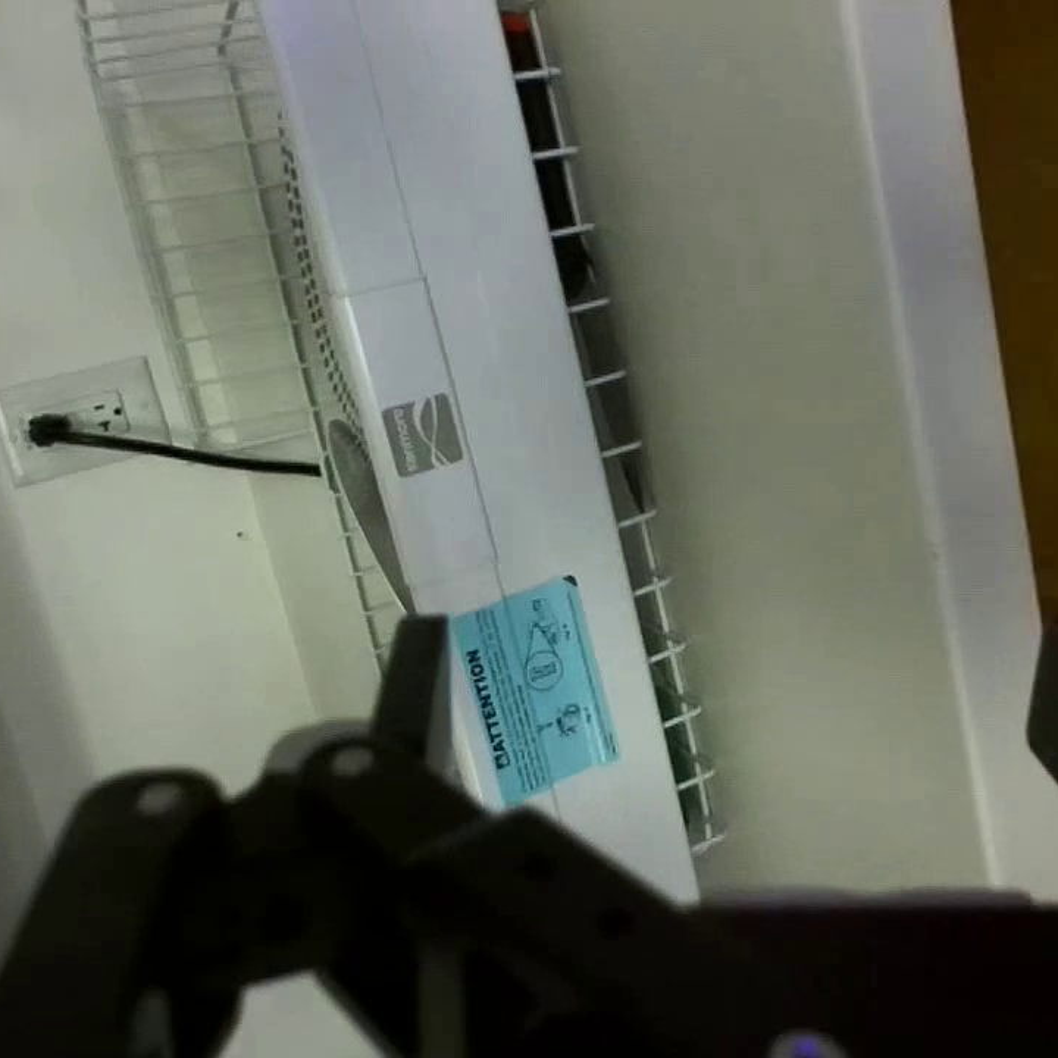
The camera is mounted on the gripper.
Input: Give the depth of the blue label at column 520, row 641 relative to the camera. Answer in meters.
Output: The camera is 0.495 meters from the blue label at column 520, row 641.
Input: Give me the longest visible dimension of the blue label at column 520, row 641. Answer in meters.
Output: It comes to about 0.094 meters.
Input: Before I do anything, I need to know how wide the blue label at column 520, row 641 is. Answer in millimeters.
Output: Probably around 62 millimeters.
